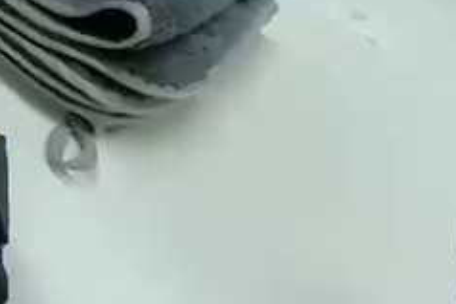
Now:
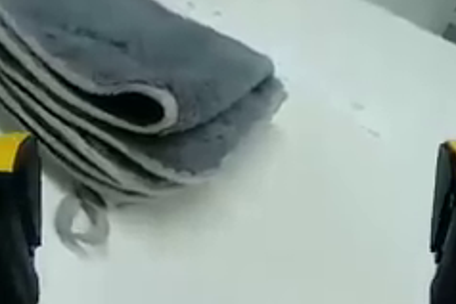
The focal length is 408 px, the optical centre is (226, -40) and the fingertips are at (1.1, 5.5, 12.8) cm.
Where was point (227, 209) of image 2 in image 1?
[217, 124]
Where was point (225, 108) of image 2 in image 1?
[206, 18]
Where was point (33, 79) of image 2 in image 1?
[16, 14]
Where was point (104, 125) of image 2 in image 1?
[84, 47]
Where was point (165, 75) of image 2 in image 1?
out of view
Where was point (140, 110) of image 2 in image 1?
[116, 27]
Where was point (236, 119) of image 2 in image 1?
[222, 30]
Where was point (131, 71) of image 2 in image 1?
out of view
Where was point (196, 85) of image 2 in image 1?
out of view
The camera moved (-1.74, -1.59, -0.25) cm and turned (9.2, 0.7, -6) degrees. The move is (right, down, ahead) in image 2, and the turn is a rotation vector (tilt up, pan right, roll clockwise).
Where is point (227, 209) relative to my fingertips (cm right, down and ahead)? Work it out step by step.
In image 1: (217, 124)
Lens distortion: noticeable, but triangulation still works here
Without the rotation = (217, 124) rotated by (-9.2, -0.7, 6) degrees = (189, 204)
Parallax in x = 189 − 227 = -38 px
Pixels from centre = 189 − 226 = -37 px
Depth = (focal length × move right − pixels from centre × move ahead) / parallax = (408 × (-1.74) − (-37) × (-0.25)) / (-38) = (-709.92 − 9.25) / (-38) = -719.17 / (-38) = 18.9 cm
Right of the camera ≈ 0.0 cm
Down from the camera ≈ 13.4 cm
Offset = (right, down, depth) − fingertips = (0.0, 13.4, 18.9) − (1.1, 5.5, 12.8) = (-1.1, 7.9, 6.1) cm
Between the fingers? no
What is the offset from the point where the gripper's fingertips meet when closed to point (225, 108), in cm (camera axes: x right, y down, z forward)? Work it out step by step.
In image 1: (206, 18)
Lens distortion: small
Without the rotation = (206, 18) rotated by (-9.2, -0.7, 6) degrees = (190, 84)
Parallax in x = 190 − 225 = -35 px
Pixels from centre = 190 − 226 = -36 px
Depth = (focal length × move right − pixels from centre × move ahead) / parallax = (408 × (-1.74) − (-36) × (-0.25)) / (-35) = (-709.92 − 9) / (-35) = -718.92 / (-35) = 20.5 cm
Right of the camera ≈ -0.1 cm
Down from the camera ≈ 7.8 cm
Offset = (right, down, depth) − fingertips = (-0.1, 7.8, 20.5) − (1.1, 5.5, 12.8) = (-1.2, 2.3, 7.7) cm
Between the fingers? no
